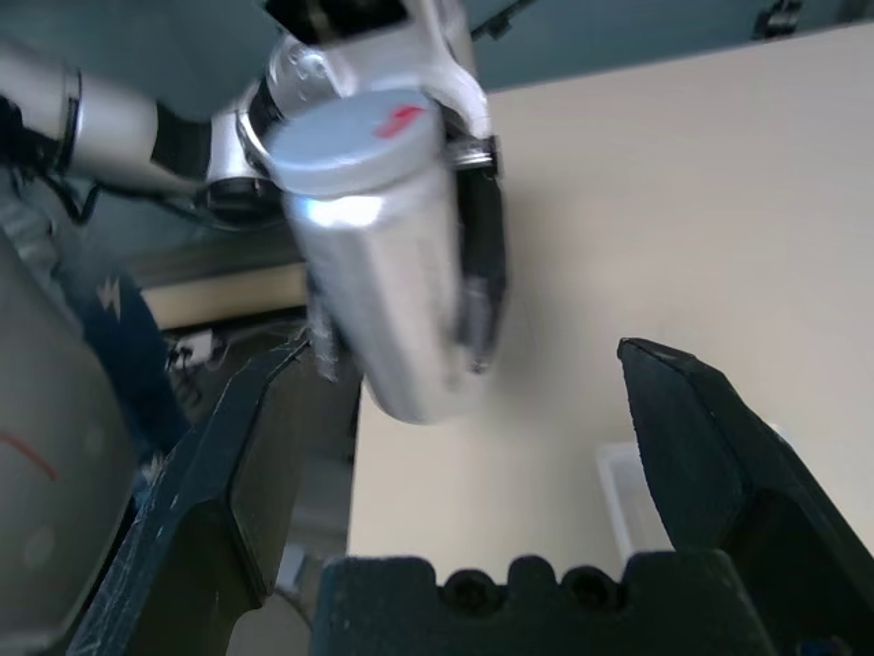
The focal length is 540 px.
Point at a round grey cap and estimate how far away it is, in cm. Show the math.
Location: (362, 142)
Endpoints: (269, 166), (439, 123)
Size in pixels = sqrt((439 - 269)**2 + (166 - 123)**2) = 175 px
Actual size ~ 5.2 cm
Depth = focal length * actual size / size in pixels = 540 * 5.2 / 175 = 16.0 cm
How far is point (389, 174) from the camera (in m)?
0.151
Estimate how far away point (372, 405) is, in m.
0.401
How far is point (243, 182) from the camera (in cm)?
37.7
